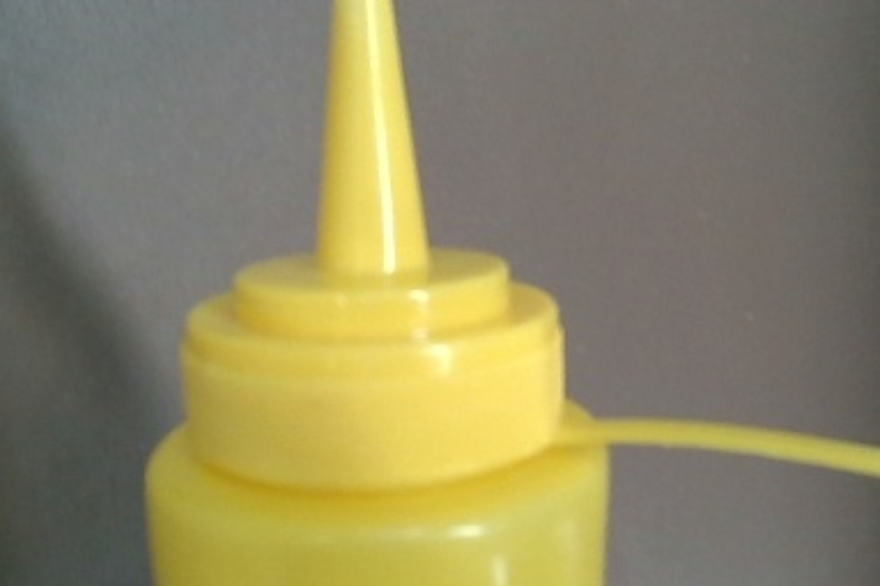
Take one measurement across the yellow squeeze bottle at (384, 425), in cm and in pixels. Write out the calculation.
Actual span ≈ 3.9 cm
Endpoints: (187, 425), (561, 425)
Span in pixels = 561 − 187 = 374 px
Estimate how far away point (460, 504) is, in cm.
8.4
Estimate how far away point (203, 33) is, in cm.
18.3
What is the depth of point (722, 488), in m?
0.34
